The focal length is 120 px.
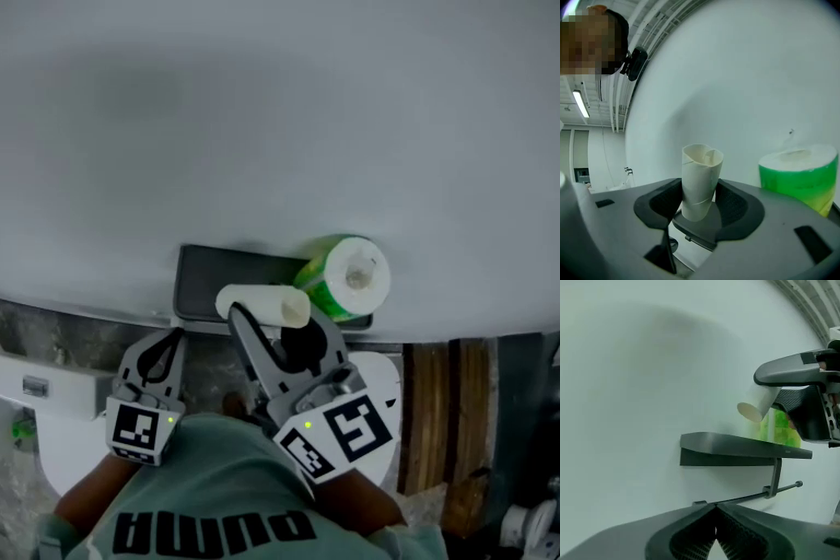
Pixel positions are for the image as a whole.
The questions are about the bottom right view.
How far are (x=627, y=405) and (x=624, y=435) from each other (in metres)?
0.043

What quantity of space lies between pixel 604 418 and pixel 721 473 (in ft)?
0.695

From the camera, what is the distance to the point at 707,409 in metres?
0.223

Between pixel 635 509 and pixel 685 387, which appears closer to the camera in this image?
pixel 635 509

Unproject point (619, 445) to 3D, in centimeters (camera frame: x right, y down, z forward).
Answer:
(-11.4, 3.2, 15.7)

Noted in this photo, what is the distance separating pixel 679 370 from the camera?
8.40 inches

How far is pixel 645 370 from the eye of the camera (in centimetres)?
18.9

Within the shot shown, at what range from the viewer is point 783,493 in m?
0.277

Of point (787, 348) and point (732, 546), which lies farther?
point (787, 348)

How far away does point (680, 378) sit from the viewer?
0.696 ft

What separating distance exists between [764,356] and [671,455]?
0.380 meters

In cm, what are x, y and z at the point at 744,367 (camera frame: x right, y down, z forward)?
(10.5, -13.4, 28.4)

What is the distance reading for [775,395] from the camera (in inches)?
5.97

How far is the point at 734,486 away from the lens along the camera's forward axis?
8.53 inches

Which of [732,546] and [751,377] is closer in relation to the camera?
[732,546]

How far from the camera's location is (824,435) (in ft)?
0.398

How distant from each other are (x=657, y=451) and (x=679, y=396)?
95 millimetres
